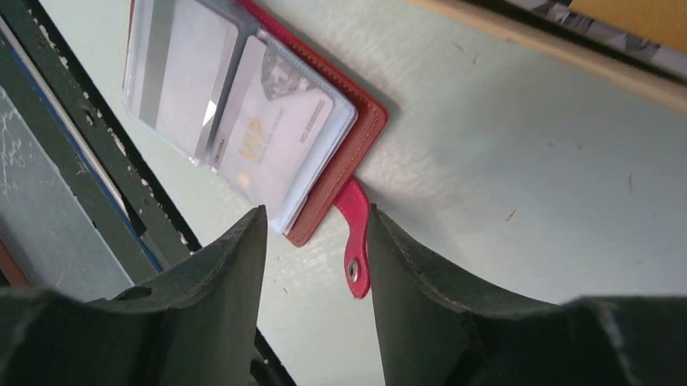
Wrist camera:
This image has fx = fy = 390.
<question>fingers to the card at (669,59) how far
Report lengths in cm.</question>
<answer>11.2 centimetres.</answer>
